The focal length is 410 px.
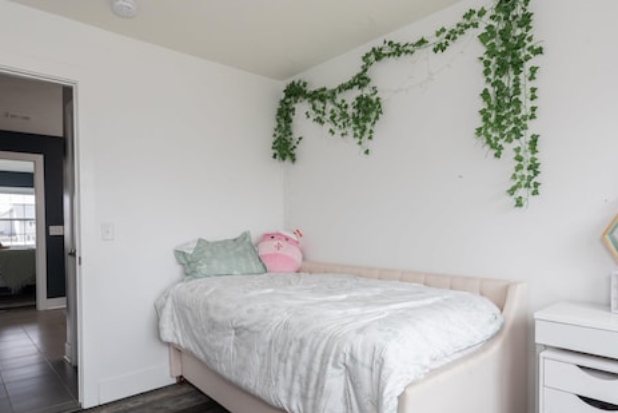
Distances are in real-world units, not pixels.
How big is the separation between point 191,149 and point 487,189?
2126 millimetres

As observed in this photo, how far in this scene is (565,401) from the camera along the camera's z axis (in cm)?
162

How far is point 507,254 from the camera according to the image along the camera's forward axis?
2243 mm

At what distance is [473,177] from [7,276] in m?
6.71

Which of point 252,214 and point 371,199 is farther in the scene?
point 252,214

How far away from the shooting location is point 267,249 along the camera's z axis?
3328mm

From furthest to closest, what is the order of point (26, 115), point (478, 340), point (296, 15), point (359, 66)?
1. point (26, 115)
2. point (359, 66)
3. point (296, 15)
4. point (478, 340)

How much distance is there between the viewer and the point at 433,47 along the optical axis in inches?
103

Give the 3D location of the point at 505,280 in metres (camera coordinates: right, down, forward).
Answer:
(1.08, 0.41, 2.23)

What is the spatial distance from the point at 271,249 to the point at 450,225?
4.78ft

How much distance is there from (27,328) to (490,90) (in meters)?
5.14

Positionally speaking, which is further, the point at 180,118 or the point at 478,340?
the point at 180,118

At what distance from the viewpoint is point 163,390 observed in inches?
110

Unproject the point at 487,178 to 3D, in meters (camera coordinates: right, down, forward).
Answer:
(1.02, -0.15, 2.34)

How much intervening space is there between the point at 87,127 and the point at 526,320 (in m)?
2.86

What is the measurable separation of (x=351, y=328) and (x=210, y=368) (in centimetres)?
126

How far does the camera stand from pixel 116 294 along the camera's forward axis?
272 cm

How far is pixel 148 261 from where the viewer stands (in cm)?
288

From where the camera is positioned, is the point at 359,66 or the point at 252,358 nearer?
the point at 252,358

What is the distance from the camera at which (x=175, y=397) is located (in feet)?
8.79

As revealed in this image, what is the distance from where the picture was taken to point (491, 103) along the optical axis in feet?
7.55

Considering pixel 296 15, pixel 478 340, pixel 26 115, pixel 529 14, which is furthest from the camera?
pixel 26 115

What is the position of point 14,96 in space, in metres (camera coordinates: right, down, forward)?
(-2.99, -1.10, 4.14)
